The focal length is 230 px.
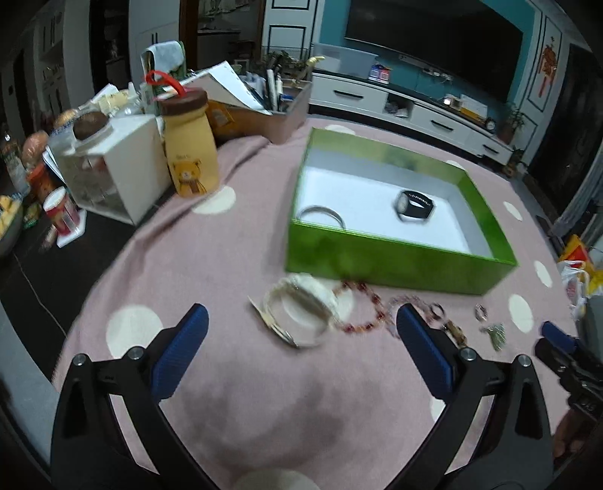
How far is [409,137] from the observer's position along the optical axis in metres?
1.743

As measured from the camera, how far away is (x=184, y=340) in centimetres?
7.8

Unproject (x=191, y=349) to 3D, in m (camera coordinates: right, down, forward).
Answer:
(-0.048, 0.048, 0.084)

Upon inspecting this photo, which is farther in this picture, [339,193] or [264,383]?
[339,193]

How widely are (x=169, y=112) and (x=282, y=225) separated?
0.200 m

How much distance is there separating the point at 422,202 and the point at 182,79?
0.567m

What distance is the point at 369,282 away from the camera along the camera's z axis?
23.7 centimetres

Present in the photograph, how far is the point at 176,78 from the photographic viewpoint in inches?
15.22

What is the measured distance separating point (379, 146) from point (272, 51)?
79.05 inches

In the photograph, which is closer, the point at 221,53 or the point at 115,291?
the point at 115,291

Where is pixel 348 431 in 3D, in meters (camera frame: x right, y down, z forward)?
(0.039, 0.161, 0.142)

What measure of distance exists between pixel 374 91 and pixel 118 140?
1835mm

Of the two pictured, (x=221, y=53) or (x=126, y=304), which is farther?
(x=221, y=53)

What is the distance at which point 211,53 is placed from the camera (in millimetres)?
2213

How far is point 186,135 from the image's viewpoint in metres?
0.236

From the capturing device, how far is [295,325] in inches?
8.04

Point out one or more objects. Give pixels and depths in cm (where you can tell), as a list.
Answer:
- red bead bracelet (362, 307)
- thin silver bangle (322, 217)
- black watch (415, 205): 30.1 cm
- green box (396, 260): 20.3 cm
- pale bangle (298, 313)

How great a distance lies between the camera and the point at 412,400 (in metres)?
0.160
